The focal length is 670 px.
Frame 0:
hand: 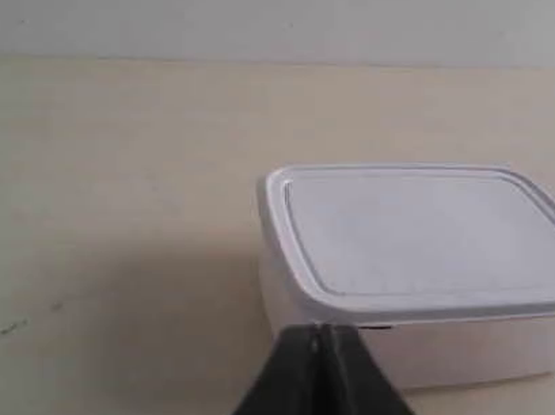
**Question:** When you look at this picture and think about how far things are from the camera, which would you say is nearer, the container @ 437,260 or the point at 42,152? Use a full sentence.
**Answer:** Measured from the camera, the closer of the container @ 437,260 and the point at 42,152 is the container @ 437,260.

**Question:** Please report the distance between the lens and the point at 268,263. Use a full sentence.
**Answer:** From the lens, the point at 268,263 is about 36.7 cm away.

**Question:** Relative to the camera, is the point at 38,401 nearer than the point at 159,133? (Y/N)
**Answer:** Y

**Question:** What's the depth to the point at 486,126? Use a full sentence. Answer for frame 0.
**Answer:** In camera coordinates, the point at 486,126 has a depth of 63.1 cm.

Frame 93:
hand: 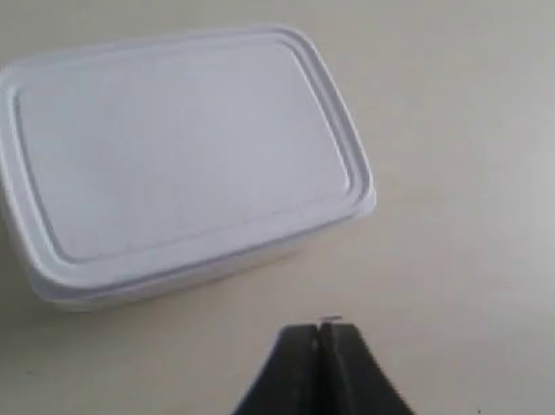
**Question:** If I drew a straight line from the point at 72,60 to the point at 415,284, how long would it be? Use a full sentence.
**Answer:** The direct distance between the point at 72,60 and the point at 415,284 works out to 24.1 cm.

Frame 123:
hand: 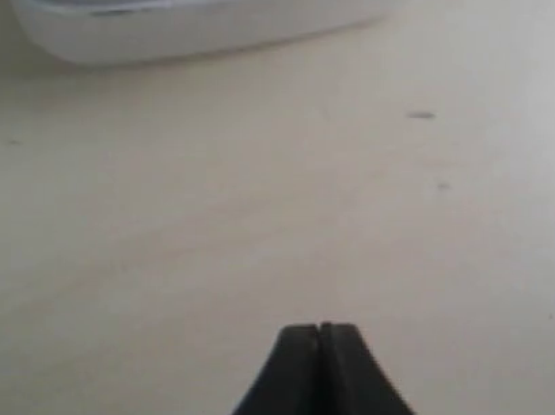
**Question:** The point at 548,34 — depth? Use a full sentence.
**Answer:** From where the picture was taken, the point at 548,34 is about 32.2 cm away.

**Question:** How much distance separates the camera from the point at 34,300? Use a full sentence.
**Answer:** The point at 34,300 lies at roughly 23.3 cm from the camera.

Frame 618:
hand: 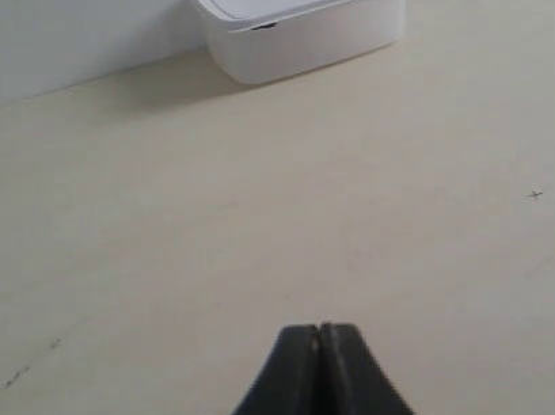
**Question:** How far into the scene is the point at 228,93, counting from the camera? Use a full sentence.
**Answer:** The picture puts the point at 228,93 at a depth of 59.4 cm.

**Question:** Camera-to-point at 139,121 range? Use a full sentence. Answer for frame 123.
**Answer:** The distance between the lens and the point at 139,121 is 25.7 cm.

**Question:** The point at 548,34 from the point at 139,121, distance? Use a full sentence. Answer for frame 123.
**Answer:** distance from the point at 548,34 to the point at 139,121 is roughly 20.3 cm

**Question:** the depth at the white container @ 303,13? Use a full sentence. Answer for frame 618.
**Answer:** The picture puts the white container @ 303,13 at a depth of 56.1 cm.

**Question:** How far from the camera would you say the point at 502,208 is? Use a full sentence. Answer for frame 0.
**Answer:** The camera is separated from the point at 502,208 by 39.5 cm.

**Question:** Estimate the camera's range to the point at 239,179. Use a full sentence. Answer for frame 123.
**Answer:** The distance between the lens and the point at 239,179 is 26.2 cm.

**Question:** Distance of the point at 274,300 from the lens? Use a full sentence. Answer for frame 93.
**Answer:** The z-distance from the camera to the point at 274,300 is 39.4 cm.

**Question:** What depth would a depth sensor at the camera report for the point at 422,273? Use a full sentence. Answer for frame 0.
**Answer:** The point at 422,273 has a depth from the camera of 33.5 cm.

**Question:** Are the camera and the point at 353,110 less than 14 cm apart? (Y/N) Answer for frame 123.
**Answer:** N

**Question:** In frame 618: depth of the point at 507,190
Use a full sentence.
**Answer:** The point at 507,190 lies at roughly 42.1 cm from the camera.

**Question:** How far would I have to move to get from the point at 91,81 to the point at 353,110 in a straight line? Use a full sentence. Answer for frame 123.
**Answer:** The actual distance between the point at 91,81 and the point at 353,110 is close to 10.6 cm.

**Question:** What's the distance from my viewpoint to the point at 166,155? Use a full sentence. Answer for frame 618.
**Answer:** The camera is separated from the point at 166,155 by 52.3 cm.

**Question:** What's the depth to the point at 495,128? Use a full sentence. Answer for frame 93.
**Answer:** Seen from the camera, the point at 495,128 lies at a depth of 48.9 cm.

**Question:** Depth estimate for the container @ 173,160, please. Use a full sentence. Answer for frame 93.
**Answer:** Looking through the camera, the container @ 173,160 is about 34.4 cm away.

